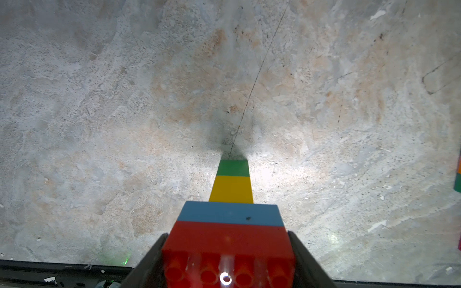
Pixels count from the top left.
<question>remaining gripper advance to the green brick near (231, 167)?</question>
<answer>0.077 m</answer>
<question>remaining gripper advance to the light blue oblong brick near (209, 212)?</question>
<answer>0.011 m</answer>
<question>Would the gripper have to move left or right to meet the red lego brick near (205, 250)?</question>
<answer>Left</answer>
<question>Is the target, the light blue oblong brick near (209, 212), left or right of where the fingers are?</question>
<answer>Left</answer>
